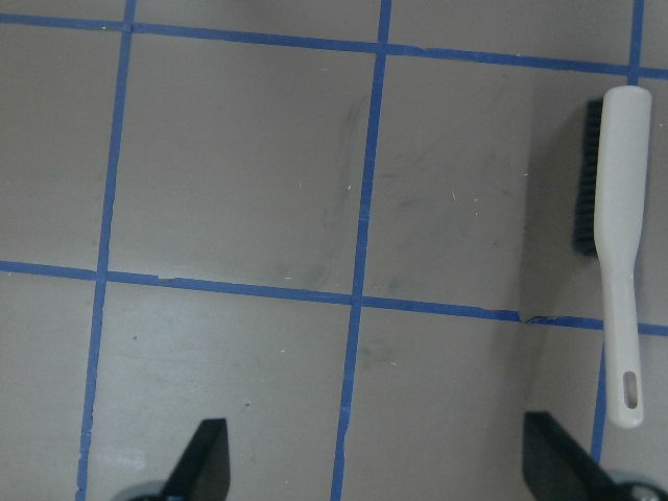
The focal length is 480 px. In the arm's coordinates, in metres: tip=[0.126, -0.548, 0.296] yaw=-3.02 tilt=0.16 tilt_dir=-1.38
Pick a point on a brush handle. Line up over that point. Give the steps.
Brush handle: at (627, 104)
Where the gripper would land: (356, 329)
Error right in the picture ≈ 0.226 m
Error up in the picture ≈ 0.187 m
Picture right, in the arm's axes = (cos(yaw), sin(yaw)) = (cos(-3.02), sin(-3.02)) = (-0.993, -0.121)
Picture up, in the arm's axes = (-sin(yaw), cos(yaw)) = (0.121, -0.993)
Move = error right · picture right + error up · picture up = 0.226 · (-0.993, -0.121) + 0.187 · (0.121, -0.993) = (-0.202, -0.213) m
Goal = tip + move = (0.126, -0.548) + (-0.202, -0.213) = (-0.076, -0.761) m
Length of the move = √((-0.202)² + (-0.213)²) = 0.294 m
Already lined up (within 0.02 m)? 0.294 ≥ 0.02, so no
